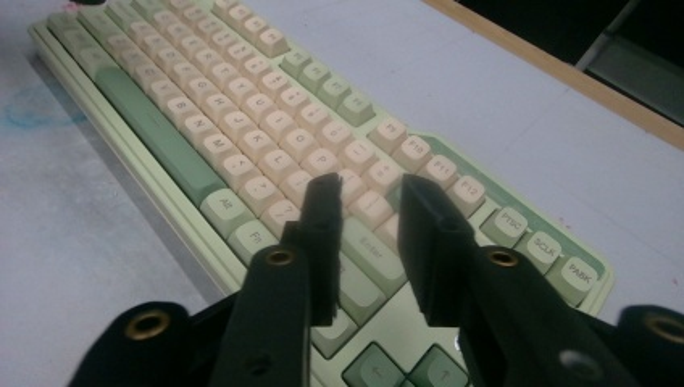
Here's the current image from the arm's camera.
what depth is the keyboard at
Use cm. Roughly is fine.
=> 20cm.
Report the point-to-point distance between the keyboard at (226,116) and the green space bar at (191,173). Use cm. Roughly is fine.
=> 4cm.
